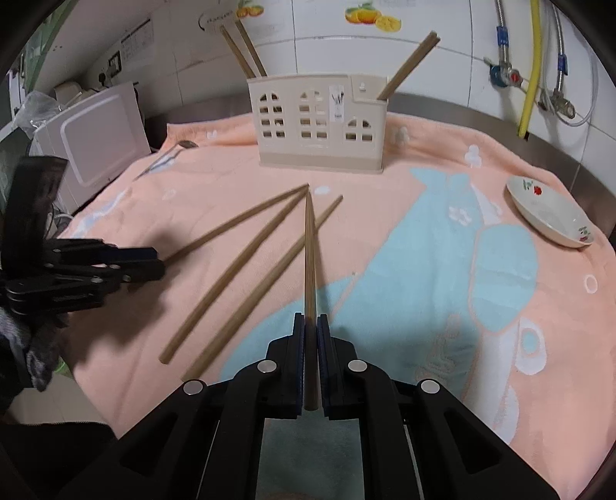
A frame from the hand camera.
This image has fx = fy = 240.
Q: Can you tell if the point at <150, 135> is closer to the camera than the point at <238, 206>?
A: no
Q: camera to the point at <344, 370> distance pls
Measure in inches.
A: 3.1 inches
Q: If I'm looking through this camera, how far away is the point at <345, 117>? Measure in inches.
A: 10.3 inches
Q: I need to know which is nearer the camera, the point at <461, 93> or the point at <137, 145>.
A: the point at <461, 93>
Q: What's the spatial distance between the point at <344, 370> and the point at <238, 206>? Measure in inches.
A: 9.2 inches
